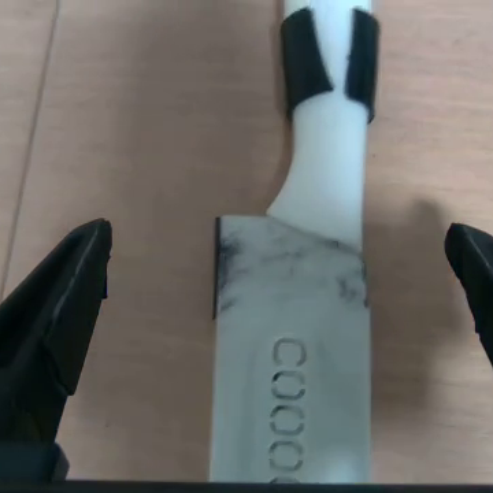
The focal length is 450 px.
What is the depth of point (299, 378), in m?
0.126
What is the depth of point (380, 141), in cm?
17.2
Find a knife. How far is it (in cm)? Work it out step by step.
Pixel: (292, 307)
Edge pixels: (216, 239), (360, 242)
Size in pixels = sqrt((360 - 216)**2 + (242 - 239)**2) = 144 px
True size ~ 4.5 cm
Depth = focal length * true size / size in pixels = 450 * 4.5 / 144 = 14.1 cm
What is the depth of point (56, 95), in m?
0.174
